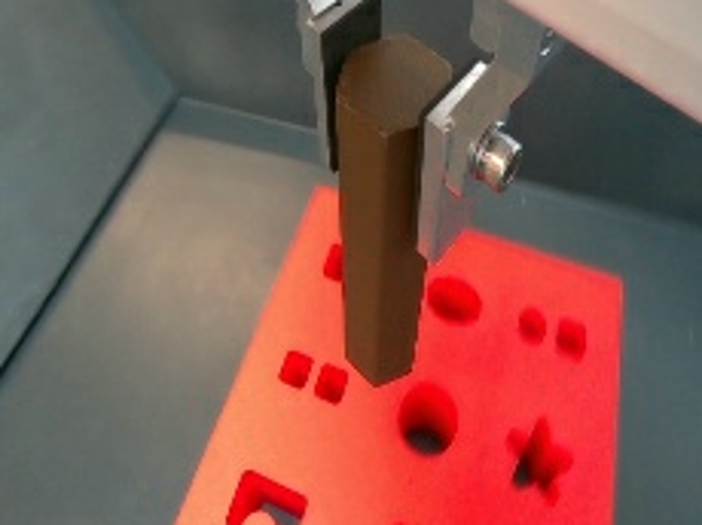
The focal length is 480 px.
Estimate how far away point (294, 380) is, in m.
0.323
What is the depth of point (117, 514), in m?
0.320
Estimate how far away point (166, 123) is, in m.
0.495
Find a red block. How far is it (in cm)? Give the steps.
Position in the image: (459, 514)
Edges: (229, 401), (613, 513)
Size in the image = sqrt((613 - 229)^2 + (513 - 401)^2) = 400 px
Physical size ≈ 22.9 cm
Depth = focal length * physical size / size in the image = 480 * 22.9 / 400 = 27.5 cm
